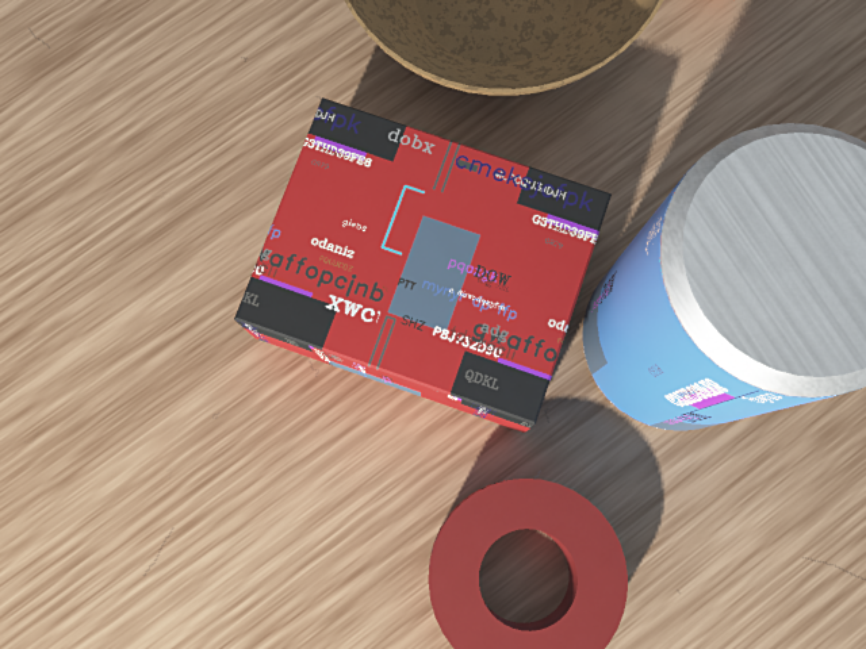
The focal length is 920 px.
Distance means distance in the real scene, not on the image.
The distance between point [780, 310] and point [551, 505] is 119 millimetres.
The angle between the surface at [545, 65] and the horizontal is 47 deg.
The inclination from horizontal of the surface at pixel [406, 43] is 50 deg.
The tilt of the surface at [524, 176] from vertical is 90 deg.
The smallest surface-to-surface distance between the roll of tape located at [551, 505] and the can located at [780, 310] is 34 millimetres.
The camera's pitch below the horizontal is 80 deg.
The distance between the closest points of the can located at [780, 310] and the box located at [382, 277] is 7 millimetres.
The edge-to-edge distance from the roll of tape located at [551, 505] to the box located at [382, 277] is 16 millimetres.
